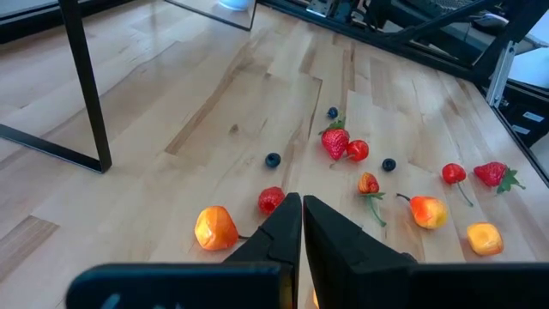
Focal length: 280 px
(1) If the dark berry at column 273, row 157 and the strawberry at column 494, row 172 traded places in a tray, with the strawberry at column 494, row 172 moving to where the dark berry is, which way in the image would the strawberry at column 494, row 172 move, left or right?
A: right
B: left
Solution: B
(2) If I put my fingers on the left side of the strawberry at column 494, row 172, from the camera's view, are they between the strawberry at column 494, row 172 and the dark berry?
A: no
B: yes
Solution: B
